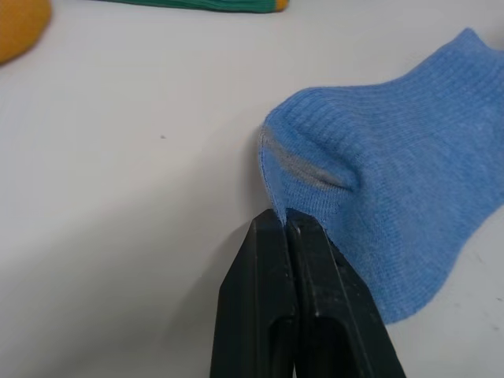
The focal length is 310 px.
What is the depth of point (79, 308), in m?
0.079
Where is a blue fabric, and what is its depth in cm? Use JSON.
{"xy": [394, 163], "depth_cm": 11.2}
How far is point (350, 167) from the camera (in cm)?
10.5
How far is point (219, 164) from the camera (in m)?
0.107
